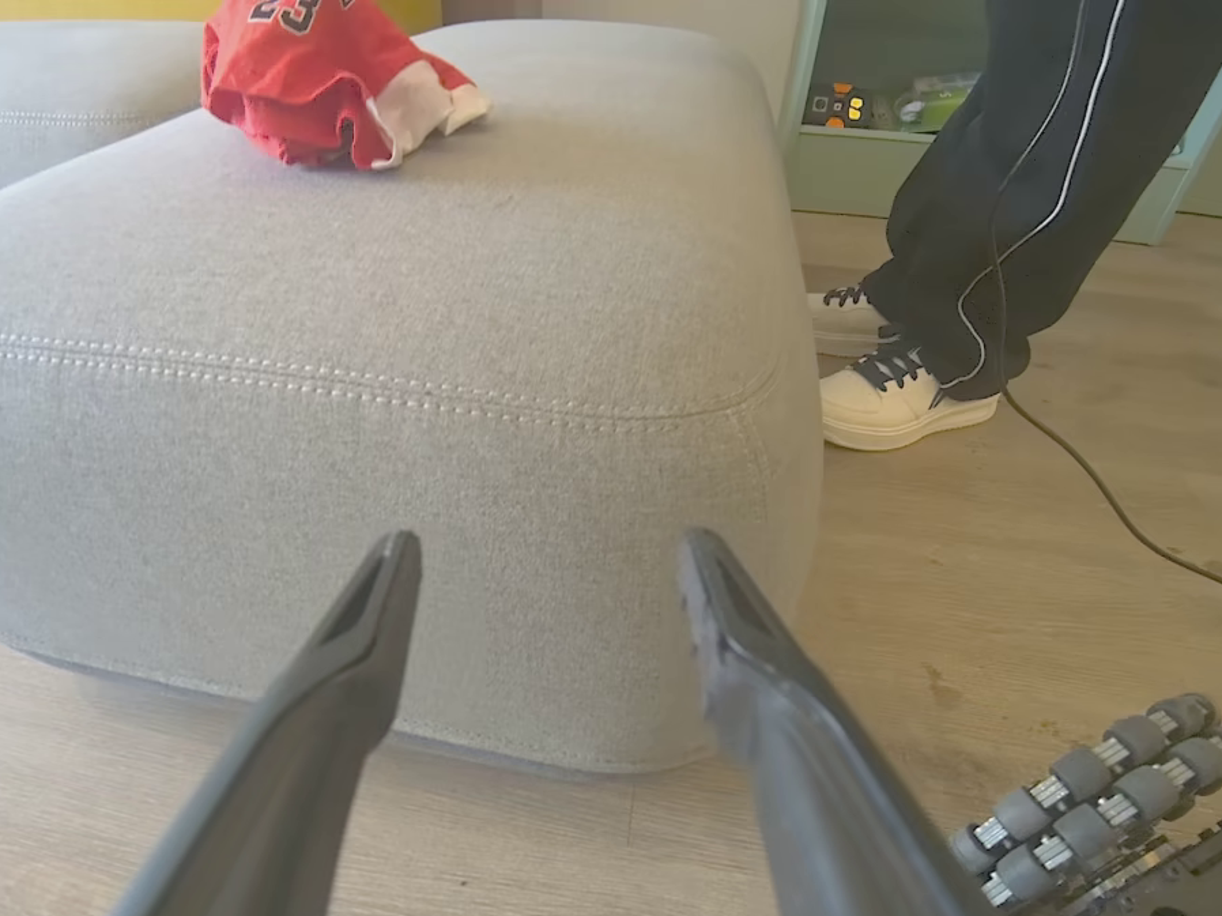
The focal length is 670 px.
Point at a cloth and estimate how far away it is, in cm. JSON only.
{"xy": [328, 86], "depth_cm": 34.6}
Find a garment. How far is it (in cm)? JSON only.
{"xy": [1156, 42], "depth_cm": 49.3}
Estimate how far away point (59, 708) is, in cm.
52.5
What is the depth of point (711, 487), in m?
0.28
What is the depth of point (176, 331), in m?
0.30
